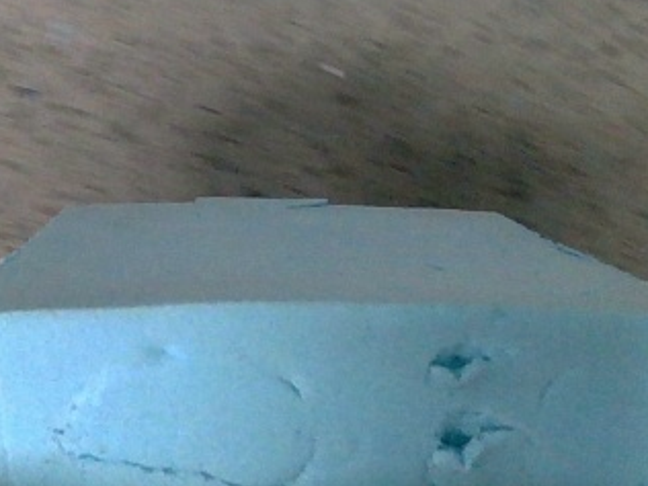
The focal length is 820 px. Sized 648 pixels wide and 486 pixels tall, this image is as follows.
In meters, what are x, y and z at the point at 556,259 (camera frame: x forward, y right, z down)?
(0.076, 0.020, 0.002)

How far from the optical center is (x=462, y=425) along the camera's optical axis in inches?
2.38

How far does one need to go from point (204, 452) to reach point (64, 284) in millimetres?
17

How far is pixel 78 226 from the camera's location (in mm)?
81

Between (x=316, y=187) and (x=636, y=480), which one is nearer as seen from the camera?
(x=636, y=480)

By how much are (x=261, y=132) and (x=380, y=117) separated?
0.069 feet

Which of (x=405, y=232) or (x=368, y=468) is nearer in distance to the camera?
(x=368, y=468)

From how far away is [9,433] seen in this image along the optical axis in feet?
0.186

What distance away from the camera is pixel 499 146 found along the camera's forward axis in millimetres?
150

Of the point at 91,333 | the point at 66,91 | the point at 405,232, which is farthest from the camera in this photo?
the point at 66,91

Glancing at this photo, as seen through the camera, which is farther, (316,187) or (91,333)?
(316,187)

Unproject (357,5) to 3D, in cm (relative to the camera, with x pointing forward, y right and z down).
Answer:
(14.7, 0.5, -4.1)

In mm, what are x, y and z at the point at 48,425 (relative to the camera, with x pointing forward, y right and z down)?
(57, -20, 13)

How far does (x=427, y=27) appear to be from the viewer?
0.484ft

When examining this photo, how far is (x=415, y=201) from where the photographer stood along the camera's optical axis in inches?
5.89

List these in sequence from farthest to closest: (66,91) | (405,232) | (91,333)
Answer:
(66,91) > (405,232) > (91,333)

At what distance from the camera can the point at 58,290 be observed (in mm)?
60

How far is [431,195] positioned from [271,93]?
34 mm

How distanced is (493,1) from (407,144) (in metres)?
0.028

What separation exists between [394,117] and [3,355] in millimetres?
103

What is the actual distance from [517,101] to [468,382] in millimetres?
98

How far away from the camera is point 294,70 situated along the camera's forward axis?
0.147 m

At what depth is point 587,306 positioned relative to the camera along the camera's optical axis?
62 mm
